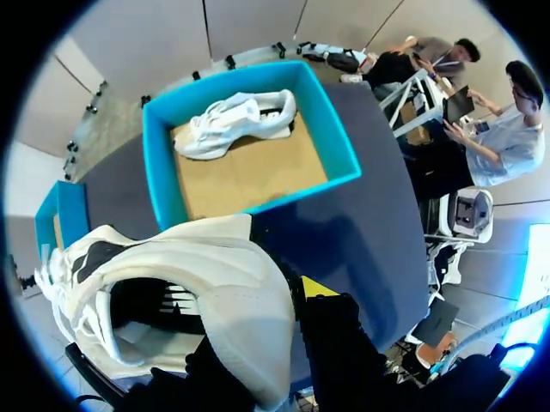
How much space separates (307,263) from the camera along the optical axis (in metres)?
0.43

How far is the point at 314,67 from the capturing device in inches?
52.96

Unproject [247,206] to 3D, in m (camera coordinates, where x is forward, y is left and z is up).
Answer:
(0.410, 0.090, 0.011)

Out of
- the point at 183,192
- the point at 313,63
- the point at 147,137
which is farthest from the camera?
the point at 313,63

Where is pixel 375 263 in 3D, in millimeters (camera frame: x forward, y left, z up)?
(466, -256, -153)

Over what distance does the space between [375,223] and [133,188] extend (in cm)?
68.7

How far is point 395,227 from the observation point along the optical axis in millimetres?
486

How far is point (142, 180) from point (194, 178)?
0.17 meters

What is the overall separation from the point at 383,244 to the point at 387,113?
4.436 feet

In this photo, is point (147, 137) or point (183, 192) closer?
point (147, 137)

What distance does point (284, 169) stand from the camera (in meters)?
0.43

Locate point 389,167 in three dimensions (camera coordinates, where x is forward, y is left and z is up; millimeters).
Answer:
(492, -323, 137)

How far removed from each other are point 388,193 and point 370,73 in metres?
1.49

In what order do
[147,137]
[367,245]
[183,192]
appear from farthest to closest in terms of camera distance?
[367,245], [183,192], [147,137]

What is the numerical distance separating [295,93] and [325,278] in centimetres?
49.9

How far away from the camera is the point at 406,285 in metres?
0.49

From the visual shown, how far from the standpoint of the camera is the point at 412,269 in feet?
1.63

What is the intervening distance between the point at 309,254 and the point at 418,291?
1.616 ft

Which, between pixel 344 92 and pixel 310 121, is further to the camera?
pixel 344 92

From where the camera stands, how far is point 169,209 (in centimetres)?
29.5

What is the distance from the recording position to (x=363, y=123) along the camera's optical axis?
1.589ft

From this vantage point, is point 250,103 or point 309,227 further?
point 309,227

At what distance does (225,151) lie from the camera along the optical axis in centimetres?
39.1
